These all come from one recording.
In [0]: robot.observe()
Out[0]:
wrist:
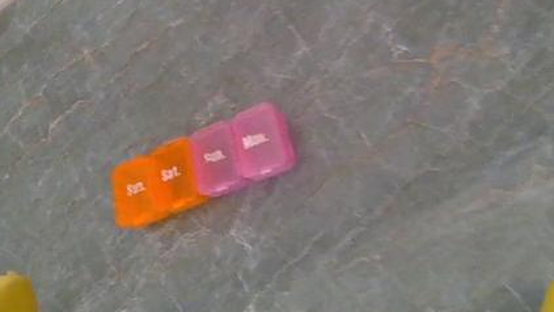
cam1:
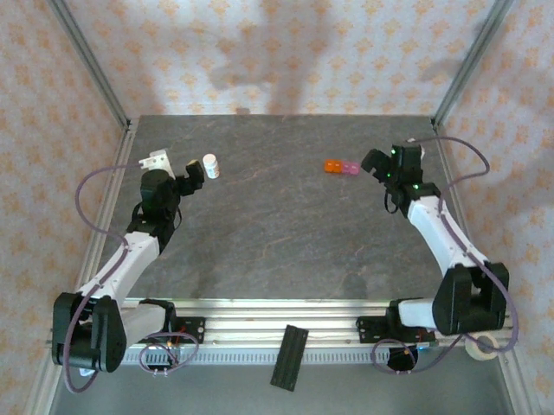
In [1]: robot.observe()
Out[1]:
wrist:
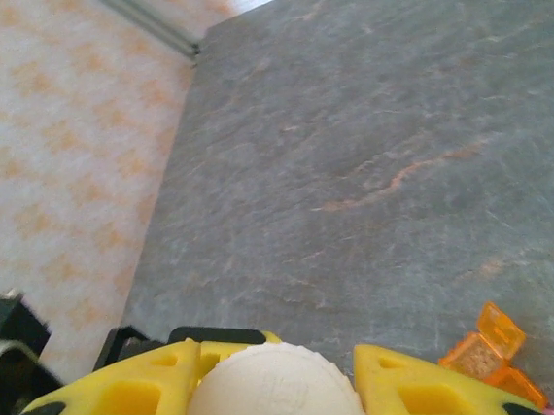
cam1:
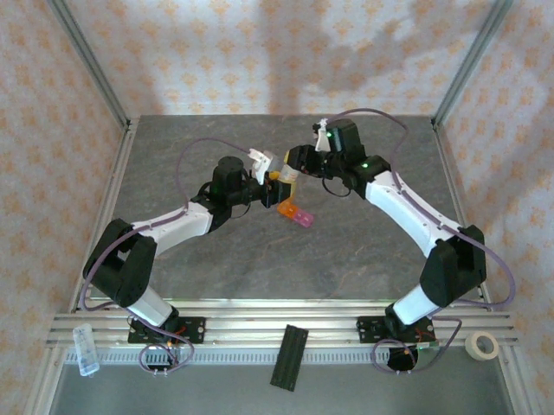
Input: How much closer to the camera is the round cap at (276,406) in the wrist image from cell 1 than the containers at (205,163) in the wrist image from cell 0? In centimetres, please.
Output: 21.8
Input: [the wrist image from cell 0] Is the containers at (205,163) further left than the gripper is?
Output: yes
